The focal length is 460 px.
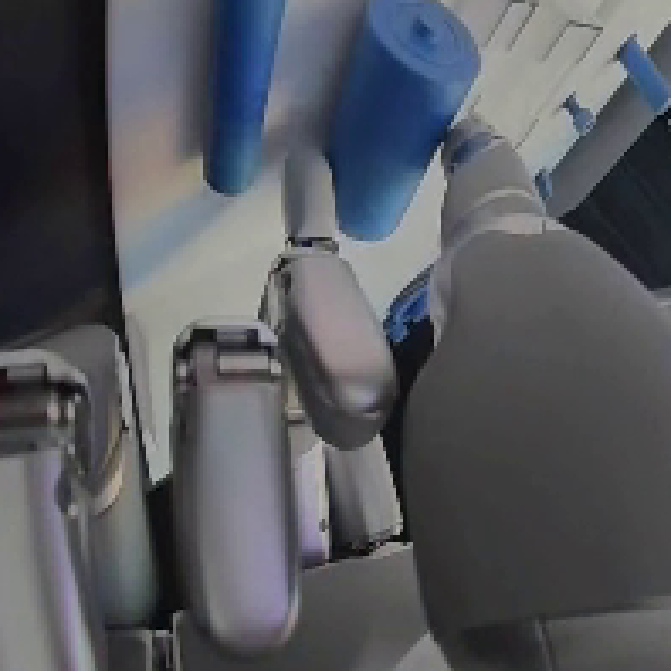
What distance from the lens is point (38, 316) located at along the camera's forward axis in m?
0.127

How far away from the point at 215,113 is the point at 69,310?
3.05 inches

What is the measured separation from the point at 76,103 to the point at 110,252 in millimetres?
48

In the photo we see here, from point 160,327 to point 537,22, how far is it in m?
0.166

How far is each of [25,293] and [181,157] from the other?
5.6 cm

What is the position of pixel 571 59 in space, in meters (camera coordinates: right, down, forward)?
(0.096, -0.092, 0.158)

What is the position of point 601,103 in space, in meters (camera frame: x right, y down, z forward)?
(0.209, -0.147, 0.301)

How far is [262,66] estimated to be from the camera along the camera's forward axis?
0.282 ft

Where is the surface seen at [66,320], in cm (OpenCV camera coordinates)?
(-8.7, -0.2, 13.5)

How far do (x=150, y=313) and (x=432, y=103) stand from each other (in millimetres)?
115

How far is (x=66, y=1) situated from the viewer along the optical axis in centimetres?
6.8

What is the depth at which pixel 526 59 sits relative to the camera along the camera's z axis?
0.481 feet

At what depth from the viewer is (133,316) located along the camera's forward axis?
0.155 metres

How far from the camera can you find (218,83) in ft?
0.289

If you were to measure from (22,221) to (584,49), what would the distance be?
0.206 meters

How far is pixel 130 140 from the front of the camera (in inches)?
3.93

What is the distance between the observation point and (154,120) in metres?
0.100

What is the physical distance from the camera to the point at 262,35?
0.261 ft
